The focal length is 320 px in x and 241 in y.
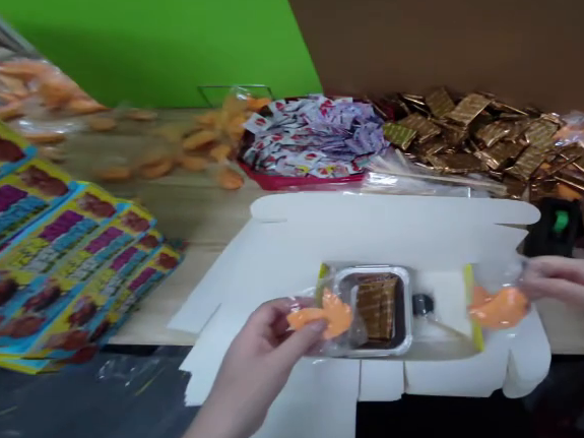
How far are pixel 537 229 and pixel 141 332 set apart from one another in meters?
0.567

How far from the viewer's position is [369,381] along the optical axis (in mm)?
379

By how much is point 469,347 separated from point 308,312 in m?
0.210

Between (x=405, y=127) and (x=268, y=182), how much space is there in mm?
283

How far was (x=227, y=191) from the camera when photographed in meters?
0.647

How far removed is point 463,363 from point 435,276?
0.134 metres

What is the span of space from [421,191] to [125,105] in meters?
0.727

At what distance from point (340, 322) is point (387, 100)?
22.18 inches

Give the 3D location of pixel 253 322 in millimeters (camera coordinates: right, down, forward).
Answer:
(-28, 121, 327)

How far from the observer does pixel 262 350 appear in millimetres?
302

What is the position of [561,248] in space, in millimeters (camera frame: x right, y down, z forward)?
(372, 61, 364)

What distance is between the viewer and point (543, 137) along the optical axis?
19.14 inches

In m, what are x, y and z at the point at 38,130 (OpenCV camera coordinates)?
(-0.488, -0.251, 0.877)

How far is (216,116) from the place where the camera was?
30.47 inches

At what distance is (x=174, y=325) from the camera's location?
1.687 ft

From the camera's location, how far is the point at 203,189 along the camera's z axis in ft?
2.171

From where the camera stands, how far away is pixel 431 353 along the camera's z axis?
363 mm

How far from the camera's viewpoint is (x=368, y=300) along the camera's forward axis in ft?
1.332
